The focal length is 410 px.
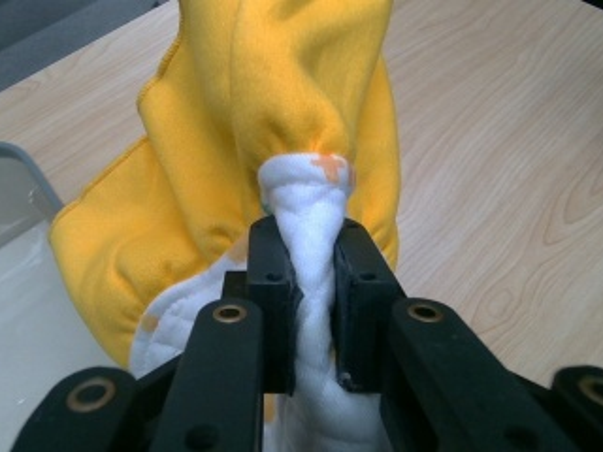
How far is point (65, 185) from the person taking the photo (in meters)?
0.339

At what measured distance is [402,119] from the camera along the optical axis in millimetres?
385

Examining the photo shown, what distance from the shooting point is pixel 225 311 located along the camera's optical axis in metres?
0.073

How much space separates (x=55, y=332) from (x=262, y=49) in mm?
276

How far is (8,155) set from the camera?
254 mm

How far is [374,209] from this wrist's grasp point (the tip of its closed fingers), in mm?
42

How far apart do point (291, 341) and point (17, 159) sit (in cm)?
25.9

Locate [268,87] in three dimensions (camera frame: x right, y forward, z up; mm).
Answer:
(-8, 94, 32)

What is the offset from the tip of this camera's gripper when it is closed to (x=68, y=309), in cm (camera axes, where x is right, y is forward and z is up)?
(-17.0, 17.2, -5.4)

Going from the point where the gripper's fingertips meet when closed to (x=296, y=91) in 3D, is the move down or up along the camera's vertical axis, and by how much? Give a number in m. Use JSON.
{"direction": "up", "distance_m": 0.038}

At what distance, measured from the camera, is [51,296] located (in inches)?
11.42

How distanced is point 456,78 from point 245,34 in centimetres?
37.0

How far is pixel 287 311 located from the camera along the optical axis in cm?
8.1

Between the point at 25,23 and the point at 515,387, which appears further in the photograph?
the point at 25,23

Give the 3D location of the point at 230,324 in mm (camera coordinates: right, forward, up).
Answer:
(-12, 69, -17)

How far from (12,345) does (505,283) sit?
0.359 metres

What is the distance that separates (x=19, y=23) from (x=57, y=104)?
4.401ft

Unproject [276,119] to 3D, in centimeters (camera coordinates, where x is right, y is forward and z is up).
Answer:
(-0.6, 9.5, 2.5)

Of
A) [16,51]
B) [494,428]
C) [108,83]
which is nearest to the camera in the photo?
[494,428]

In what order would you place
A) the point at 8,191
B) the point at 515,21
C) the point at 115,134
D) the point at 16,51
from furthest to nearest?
the point at 16,51 > the point at 515,21 > the point at 115,134 > the point at 8,191

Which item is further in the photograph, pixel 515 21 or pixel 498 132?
pixel 515 21

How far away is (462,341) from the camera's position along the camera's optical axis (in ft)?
0.217

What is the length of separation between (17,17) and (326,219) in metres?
1.769

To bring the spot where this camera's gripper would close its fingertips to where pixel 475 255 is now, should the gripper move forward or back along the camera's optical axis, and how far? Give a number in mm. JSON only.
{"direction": "forward", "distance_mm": 208}

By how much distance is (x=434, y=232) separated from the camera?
0.330 m

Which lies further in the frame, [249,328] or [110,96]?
[110,96]

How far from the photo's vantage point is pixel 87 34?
1313mm
